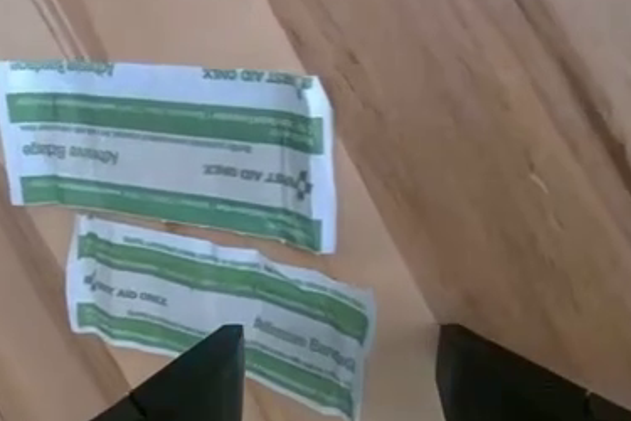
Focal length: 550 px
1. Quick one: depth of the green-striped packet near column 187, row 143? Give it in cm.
11.8 cm
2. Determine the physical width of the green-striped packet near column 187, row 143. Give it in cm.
3.4 cm
